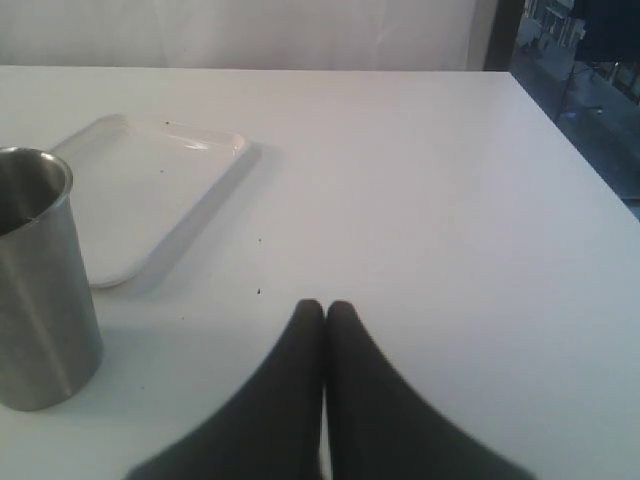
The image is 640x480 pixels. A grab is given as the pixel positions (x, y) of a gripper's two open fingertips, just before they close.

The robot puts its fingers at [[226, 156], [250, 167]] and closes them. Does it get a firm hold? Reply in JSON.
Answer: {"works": false, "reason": "off_balance"}

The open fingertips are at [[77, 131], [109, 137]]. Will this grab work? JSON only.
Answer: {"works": true}

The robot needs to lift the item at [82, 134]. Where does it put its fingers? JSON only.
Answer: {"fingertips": [[202, 170], [252, 176]]}

